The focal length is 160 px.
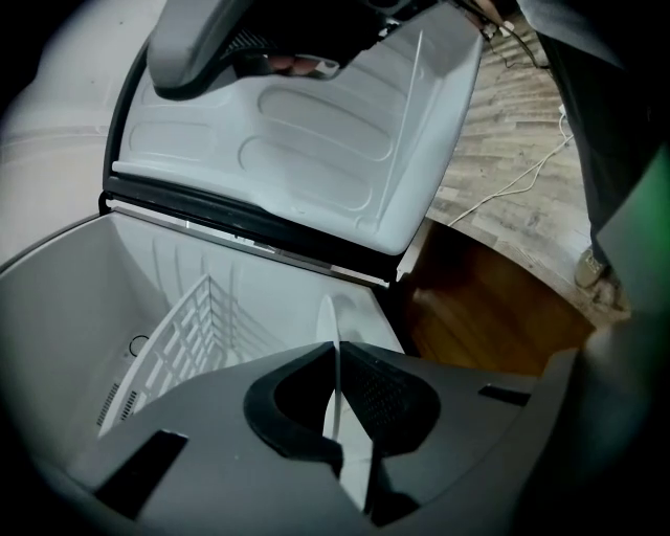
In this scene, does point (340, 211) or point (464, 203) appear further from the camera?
point (464, 203)

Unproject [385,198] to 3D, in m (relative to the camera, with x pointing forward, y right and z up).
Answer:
(0.166, 0.057, 0.078)

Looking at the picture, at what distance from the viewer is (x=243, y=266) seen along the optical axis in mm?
188

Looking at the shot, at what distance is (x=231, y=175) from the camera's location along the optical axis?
0.443 ft

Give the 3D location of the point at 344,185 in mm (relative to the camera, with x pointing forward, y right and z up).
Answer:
(160, 10, 89)

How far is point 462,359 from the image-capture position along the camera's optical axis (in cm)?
13.5

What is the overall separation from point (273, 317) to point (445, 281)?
24.4 cm

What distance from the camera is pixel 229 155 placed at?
0.13 meters

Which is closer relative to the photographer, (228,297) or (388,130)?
(388,130)

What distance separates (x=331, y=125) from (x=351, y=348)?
20.6 centimetres

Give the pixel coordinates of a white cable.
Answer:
(514, 182)

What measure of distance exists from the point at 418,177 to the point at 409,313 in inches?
7.35

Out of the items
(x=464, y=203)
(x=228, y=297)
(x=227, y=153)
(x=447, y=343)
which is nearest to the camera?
(x=227, y=153)

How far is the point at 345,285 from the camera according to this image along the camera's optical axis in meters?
0.23

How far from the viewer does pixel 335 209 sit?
168 millimetres

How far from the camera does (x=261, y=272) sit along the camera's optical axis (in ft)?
0.64

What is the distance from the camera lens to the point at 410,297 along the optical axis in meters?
0.23

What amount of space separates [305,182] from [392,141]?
0.356 ft
